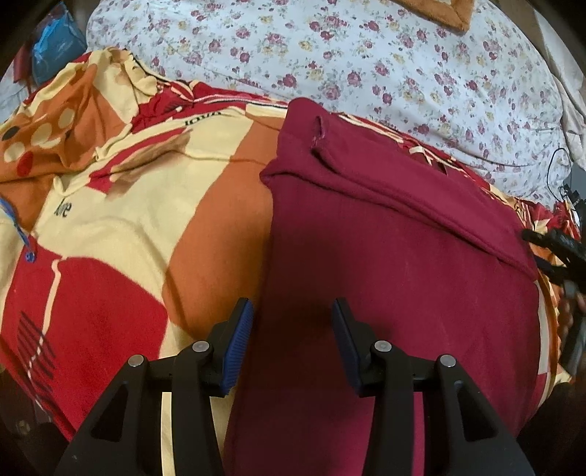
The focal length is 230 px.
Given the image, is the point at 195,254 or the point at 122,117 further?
the point at 122,117

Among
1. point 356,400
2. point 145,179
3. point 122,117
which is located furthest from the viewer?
point 122,117

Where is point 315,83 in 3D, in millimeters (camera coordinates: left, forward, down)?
(-37, 311, -275)

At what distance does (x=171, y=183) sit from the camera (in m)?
0.166

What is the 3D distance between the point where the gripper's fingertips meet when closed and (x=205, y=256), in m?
0.064

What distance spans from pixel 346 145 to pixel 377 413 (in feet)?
0.669

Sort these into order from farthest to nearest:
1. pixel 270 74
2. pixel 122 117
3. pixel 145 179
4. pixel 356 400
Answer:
pixel 270 74 → pixel 122 117 → pixel 145 179 → pixel 356 400

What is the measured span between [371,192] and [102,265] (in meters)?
0.218

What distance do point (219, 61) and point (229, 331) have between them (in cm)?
43.1

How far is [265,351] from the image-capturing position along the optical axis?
0.373ft

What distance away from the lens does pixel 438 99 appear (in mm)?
298

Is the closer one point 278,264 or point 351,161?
point 278,264

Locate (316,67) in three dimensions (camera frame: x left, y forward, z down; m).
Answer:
(-0.040, 0.294, -0.304)

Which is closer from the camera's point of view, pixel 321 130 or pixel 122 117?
pixel 321 130

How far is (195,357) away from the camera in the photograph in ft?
0.224

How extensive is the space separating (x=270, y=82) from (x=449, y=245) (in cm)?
36.6

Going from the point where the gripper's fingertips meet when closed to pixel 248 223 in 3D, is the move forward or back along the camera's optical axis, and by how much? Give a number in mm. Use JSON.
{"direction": "forward", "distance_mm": 30}

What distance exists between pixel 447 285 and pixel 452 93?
1.367 ft

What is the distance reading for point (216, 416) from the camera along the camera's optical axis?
9.4 centimetres

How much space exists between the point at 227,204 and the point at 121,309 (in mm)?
110

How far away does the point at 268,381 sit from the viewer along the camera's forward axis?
0.106 meters

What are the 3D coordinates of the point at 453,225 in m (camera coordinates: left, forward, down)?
(-0.156, 0.179, -0.020)

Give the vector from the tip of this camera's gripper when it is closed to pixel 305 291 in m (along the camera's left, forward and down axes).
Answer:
(-0.008, 0.004, -0.007)

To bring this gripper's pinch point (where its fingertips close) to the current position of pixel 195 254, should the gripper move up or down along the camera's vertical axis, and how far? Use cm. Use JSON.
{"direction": "up", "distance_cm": 2.9}

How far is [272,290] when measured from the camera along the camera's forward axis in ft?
0.430

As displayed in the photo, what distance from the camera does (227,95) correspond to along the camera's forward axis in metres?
0.321

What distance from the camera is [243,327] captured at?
9.7 centimetres
